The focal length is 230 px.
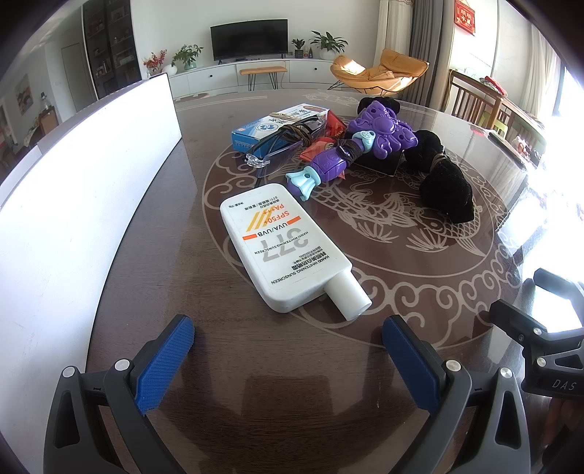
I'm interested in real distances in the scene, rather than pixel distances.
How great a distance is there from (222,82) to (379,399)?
2.841m

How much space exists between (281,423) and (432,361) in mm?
70

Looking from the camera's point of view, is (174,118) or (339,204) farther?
(174,118)

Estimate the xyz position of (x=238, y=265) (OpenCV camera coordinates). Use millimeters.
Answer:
(-29, 8, 131)

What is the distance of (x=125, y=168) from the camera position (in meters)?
0.141

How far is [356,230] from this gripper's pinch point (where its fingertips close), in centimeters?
7.1

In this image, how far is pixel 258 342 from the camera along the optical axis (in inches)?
4.09

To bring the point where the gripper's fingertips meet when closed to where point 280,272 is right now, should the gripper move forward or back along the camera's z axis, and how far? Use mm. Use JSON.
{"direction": "back", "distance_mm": 22}

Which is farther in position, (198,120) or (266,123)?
(198,120)

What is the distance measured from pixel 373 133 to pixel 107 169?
209mm

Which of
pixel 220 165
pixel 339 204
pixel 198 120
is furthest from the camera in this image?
pixel 198 120

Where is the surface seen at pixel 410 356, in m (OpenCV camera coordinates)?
(0.050, 0.043, 0.074)

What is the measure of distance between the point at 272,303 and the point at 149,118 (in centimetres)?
21.3

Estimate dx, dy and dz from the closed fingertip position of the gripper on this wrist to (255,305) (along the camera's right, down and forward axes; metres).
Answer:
(-0.016, -0.006, -0.015)

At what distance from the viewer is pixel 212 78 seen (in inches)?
74.49

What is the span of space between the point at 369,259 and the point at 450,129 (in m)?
0.456

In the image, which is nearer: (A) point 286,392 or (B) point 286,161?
(A) point 286,392

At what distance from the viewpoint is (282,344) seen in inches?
4.08

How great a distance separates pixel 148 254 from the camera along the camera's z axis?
0.136 metres

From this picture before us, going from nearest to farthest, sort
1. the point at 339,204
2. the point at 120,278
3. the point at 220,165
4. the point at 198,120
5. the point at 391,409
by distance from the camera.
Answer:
the point at 391,409
the point at 120,278
the point at 339,204
the point at 220,165
the point at 198,120

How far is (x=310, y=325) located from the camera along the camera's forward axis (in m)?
0.109

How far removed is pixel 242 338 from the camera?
0.344 ft

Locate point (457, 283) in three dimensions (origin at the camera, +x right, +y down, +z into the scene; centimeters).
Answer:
(11.8, 2.2, 12.1)

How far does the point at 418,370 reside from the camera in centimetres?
6.6

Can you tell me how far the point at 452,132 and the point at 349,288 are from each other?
47.6 cm

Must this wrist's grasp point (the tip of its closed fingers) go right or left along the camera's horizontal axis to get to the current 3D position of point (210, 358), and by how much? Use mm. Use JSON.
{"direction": "left", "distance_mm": 38}

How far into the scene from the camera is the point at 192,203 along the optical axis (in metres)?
0.166
